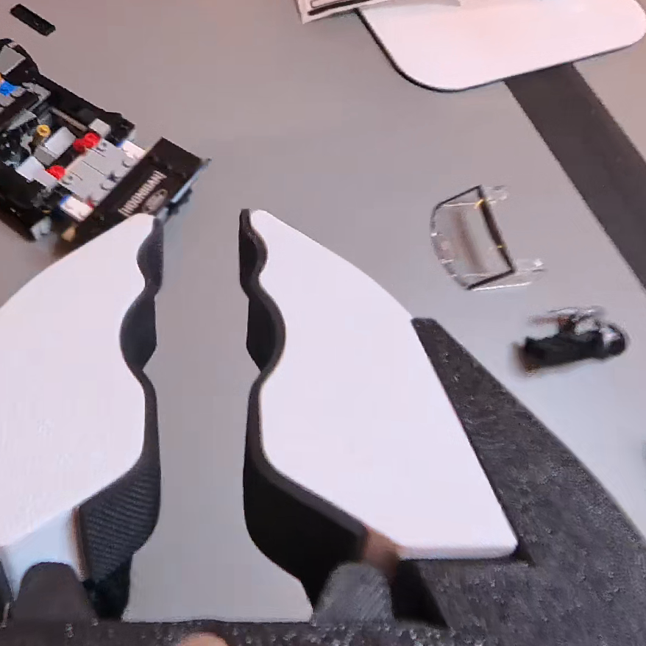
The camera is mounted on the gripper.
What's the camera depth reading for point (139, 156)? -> 26 centimeters
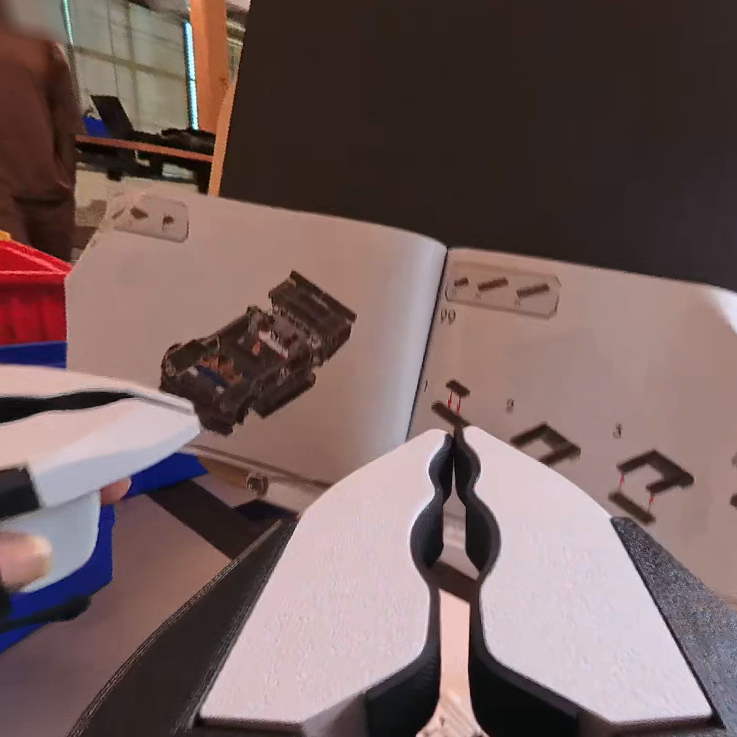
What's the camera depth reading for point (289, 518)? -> 53 centimeters
